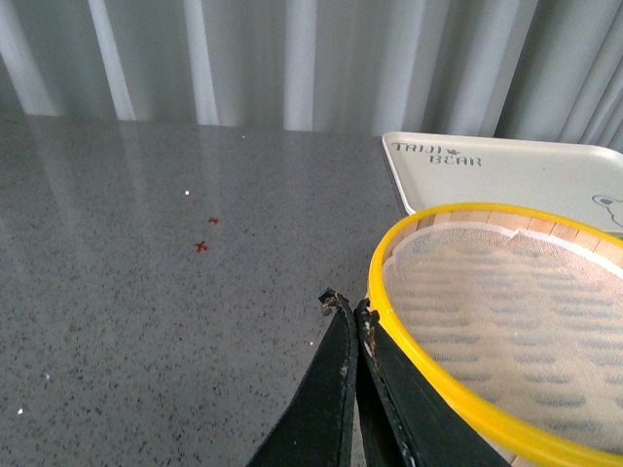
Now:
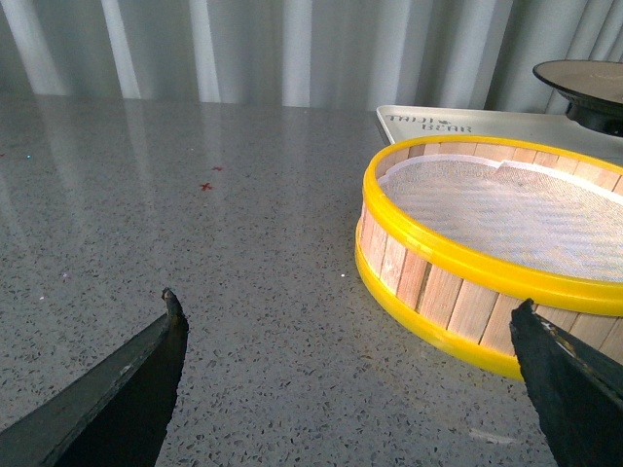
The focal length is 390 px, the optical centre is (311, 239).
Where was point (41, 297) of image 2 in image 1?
[19, 410]
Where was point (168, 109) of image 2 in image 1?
[164, 135]
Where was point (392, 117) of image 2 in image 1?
[399, 145]
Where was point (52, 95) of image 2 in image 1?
[42, 117]
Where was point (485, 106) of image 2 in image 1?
[496, 130]
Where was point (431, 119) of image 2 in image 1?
[439, 147]
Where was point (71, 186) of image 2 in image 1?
[58, 246]
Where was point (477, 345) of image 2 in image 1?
out of view
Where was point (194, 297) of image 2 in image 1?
[185, 408]
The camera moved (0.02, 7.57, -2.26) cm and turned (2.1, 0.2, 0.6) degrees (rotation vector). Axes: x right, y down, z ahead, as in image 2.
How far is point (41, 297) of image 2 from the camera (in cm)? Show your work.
Match in image 1: (19, 410)
Lens distortion: small
Without the rotation = (19, 410) rotated by (-2.1, -0.2, -0.6) degrees = (14, 431)
Parallax in y = 431 - 297 = 134 px
Pixels from centre = 431 - 239 = 192 px
Depth = (focal length * move down - pixels from centre * move ahead) / parallax = (390 * 7.57 - 192 * (-2.26)) / 134 = (2952.3 - (-433.92)) / 134 = 3386.22 / 134 = 25.3 cm
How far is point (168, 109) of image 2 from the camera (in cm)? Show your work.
Match in image 1: (164, 135)
Lens distortion: small
Without the rotation = (164, 135) rotated by (-2.1, -0.2, -0.6) degrees = (163, 152)
Parallax in y = 152 - 109 = 43 px
Pixels from centre = 152 - 239 = -87 px
Depth = (focal length * move down - pixels from centre * move ahead) / parallax = (390 * 7.57 - (-87) * (-2.26)) / 43 = (2952.3 - 196.62) / 43 = 2755.68 / 43 = 64.1 cm
